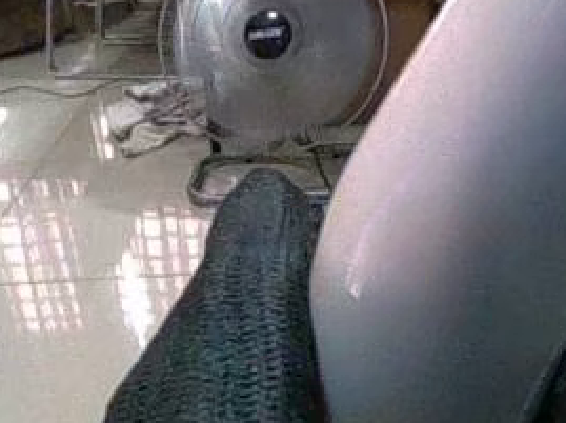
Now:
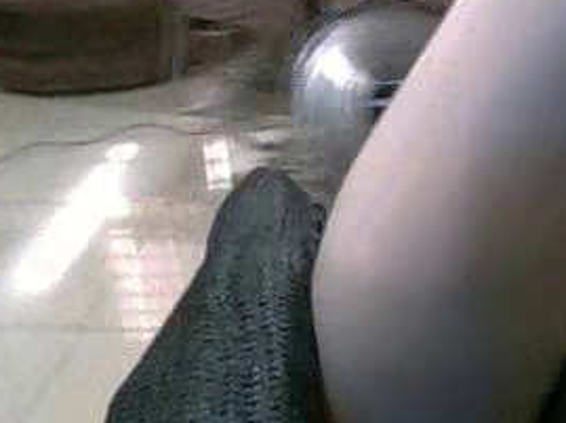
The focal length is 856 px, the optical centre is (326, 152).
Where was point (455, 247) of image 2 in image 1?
moved
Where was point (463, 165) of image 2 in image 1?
moved
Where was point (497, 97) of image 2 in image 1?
moved
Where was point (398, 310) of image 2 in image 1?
moved
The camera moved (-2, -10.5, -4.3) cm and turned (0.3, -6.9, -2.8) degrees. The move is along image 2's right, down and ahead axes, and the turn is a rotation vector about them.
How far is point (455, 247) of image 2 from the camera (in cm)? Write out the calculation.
Match in image 1: it moved, so can't triangulate
Estimated depth ≈ 6.3 cm
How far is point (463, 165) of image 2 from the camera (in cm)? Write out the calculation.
Match in image 1: it moved, so can't triangulate
Estimated depth ≈ 6.3 cm
